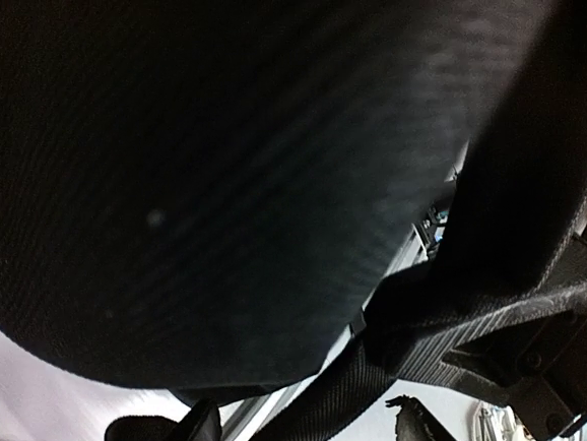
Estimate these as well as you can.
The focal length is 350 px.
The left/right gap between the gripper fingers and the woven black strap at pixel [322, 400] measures 0.2cm to the right.
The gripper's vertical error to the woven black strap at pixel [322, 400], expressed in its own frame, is 1.1cm up.
